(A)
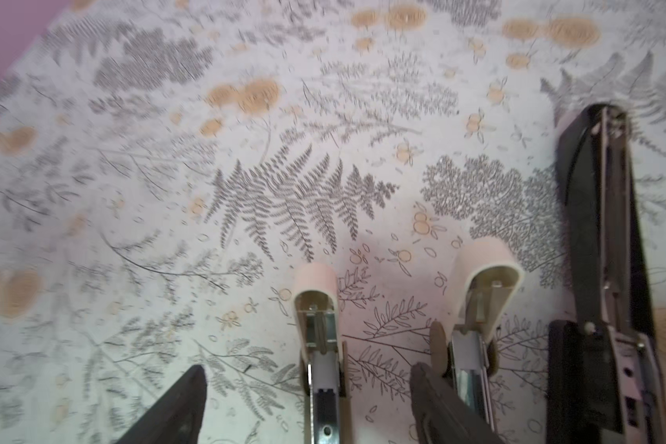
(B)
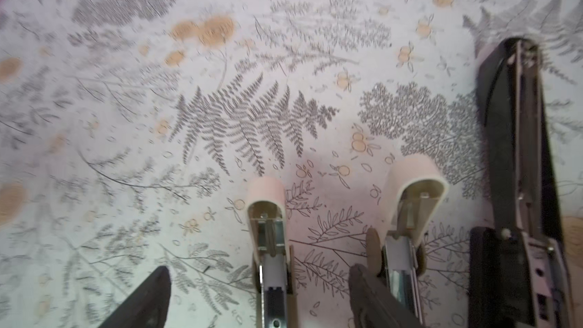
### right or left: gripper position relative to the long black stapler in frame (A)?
left

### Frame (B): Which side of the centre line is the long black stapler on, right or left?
right

